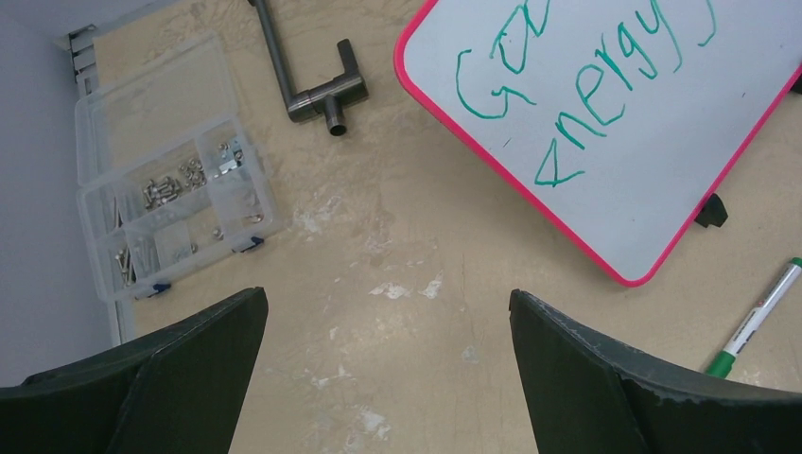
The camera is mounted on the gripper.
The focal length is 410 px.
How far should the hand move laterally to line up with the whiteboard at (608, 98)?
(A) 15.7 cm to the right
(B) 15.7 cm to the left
(A)
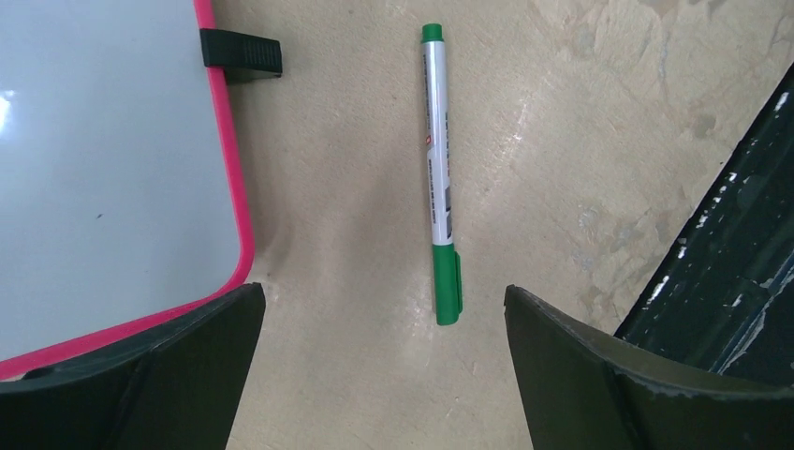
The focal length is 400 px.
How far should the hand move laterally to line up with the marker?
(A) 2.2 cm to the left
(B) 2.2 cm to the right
(B)
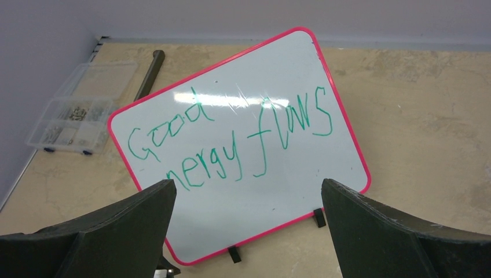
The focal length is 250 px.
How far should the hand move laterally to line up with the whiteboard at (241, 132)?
1.2 cm to the left
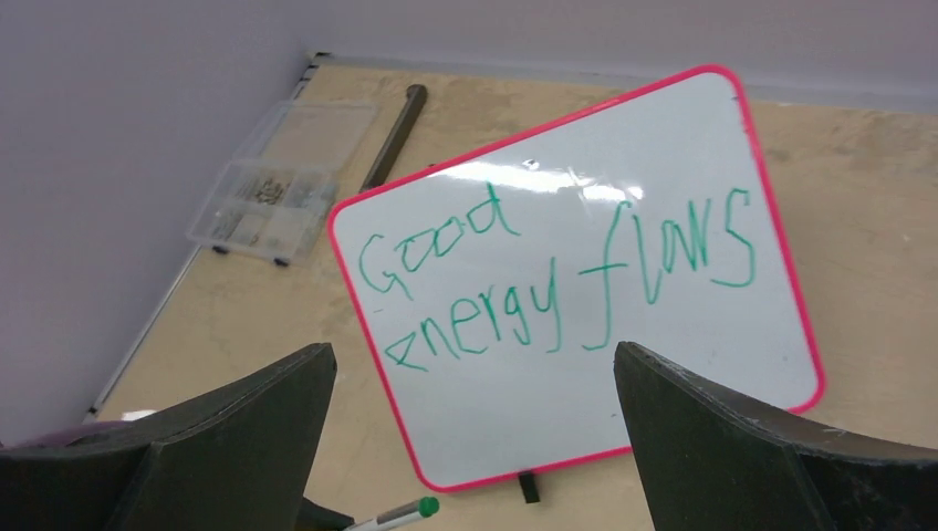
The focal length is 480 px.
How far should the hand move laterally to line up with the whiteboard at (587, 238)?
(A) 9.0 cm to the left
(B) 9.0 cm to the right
(B)
